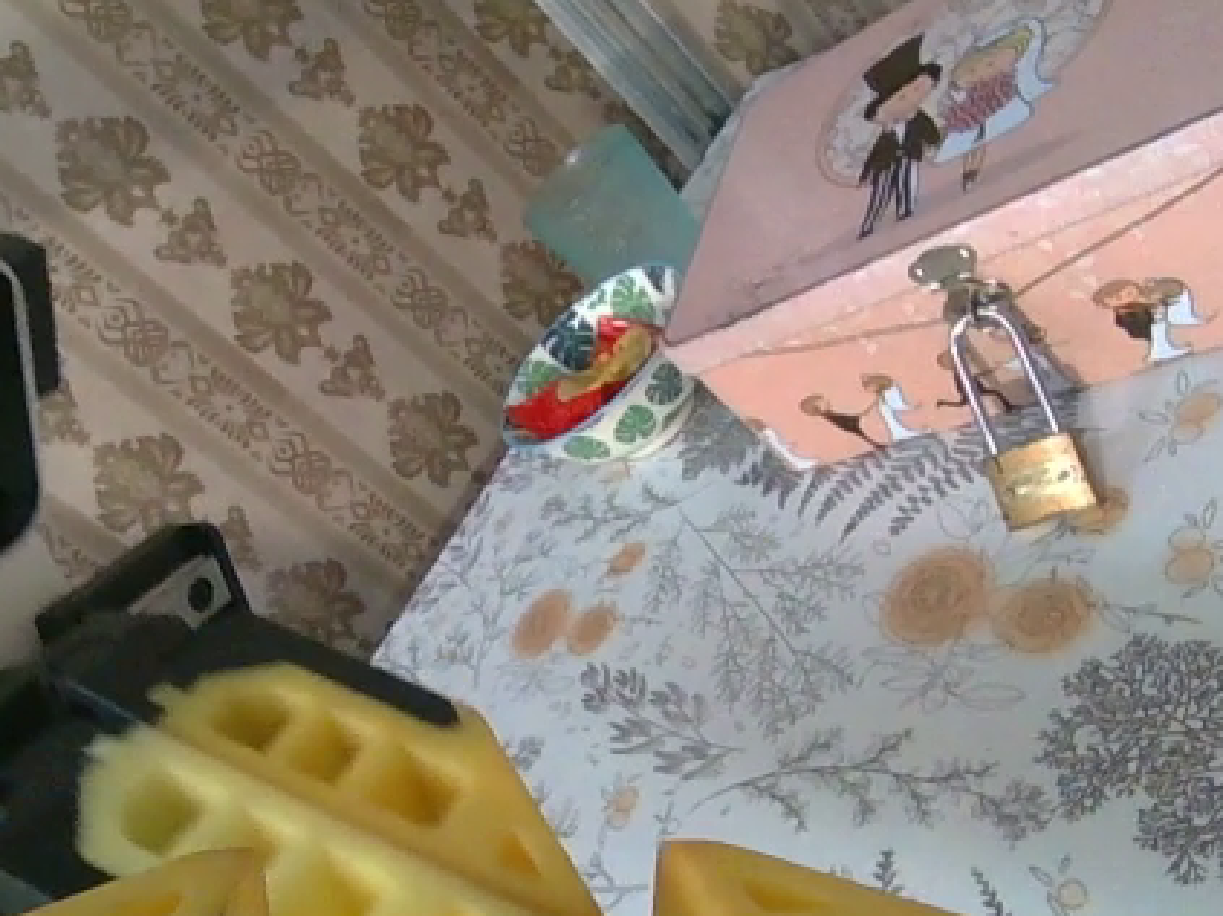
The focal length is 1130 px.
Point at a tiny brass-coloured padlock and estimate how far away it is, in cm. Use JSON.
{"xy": [1039, 481], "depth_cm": 35.9}
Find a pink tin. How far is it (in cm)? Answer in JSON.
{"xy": [1117, 111], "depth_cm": 33.4}
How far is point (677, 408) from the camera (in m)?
0.559
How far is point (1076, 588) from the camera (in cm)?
34.5
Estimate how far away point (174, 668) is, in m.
0.150
